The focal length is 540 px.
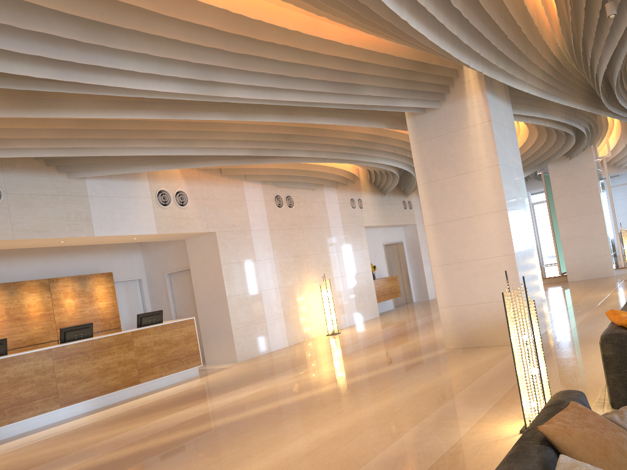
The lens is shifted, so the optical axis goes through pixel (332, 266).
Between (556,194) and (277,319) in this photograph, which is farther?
(556,194)

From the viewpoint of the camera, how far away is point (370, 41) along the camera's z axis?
639 cm

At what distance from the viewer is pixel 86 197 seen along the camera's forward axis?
8.47 m

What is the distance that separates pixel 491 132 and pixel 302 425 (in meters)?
4.77

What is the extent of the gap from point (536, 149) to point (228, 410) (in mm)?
11548

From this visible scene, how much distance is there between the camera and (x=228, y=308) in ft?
34.8

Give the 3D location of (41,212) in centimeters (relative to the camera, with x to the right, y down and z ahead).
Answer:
(-420, -78, 785)

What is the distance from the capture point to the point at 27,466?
5.49 meters

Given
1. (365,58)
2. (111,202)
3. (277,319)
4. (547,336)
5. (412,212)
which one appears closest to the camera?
(365,58)

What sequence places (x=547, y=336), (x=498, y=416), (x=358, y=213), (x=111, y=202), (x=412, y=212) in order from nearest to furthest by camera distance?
(x=498, y=416), (x=547, y=336), (x=111, y=202), (x=358, y=213), (x=412, y=212)

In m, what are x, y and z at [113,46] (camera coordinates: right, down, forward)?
(-1.91, -1.93, 4.75)

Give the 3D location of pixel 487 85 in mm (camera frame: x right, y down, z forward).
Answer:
(2172, -2530, 7589)

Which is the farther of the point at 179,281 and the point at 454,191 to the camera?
the point at 179,281

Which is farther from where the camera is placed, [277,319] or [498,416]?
[277,319]

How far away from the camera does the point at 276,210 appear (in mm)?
12278

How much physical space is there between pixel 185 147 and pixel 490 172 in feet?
14.6

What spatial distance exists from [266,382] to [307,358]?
177 cm

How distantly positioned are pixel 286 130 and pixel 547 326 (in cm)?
511

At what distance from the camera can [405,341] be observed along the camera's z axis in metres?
9.62

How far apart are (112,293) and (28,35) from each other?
289 inches

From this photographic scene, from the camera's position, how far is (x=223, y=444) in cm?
505

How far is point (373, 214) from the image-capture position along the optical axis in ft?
52.5

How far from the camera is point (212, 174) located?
10795 mm
